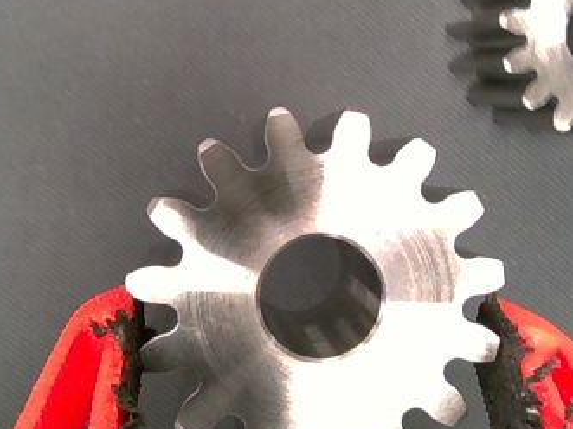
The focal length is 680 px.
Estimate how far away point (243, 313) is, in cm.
8.4
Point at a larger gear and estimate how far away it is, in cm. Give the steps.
Pixel: (331, 396)
Edge pixels: (141, 354), (454, 247)
Apparent size = √((454 - 141)² + (354 - 247)²) = 331 px
Real size ≈ 4.1 cm
Distance = focal length · real size / apparent size = 680 · 4.1 / 331 = 8.4 cm
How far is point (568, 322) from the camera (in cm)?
16.9
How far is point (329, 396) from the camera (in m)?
0.084
